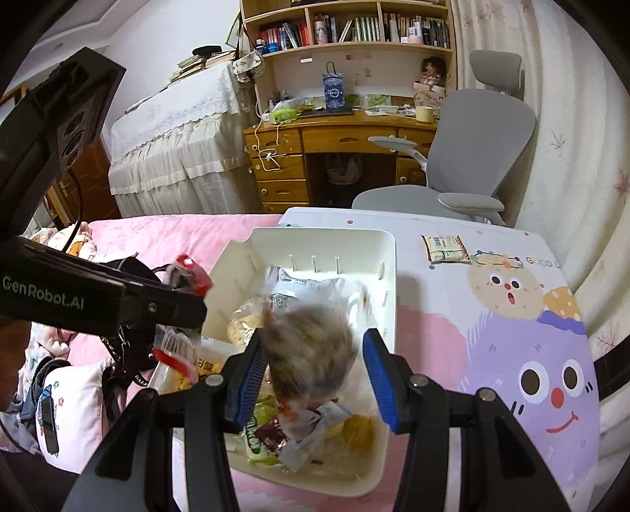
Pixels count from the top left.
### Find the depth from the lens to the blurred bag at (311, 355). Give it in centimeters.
10.8 cm

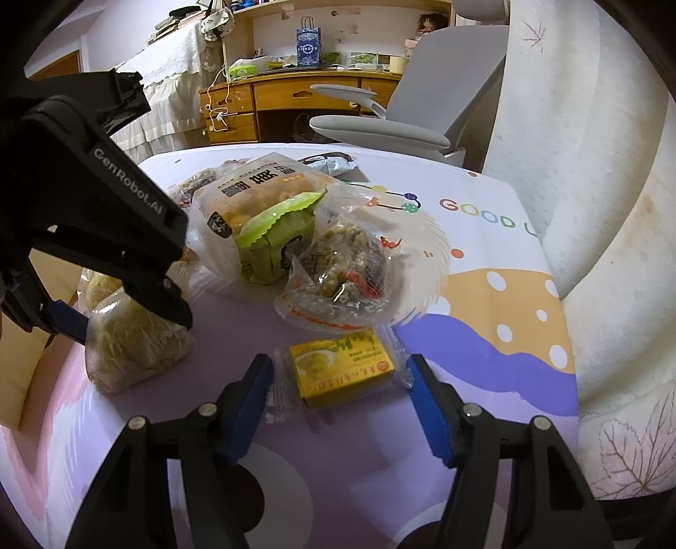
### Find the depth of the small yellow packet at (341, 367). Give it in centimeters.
10.7 cm

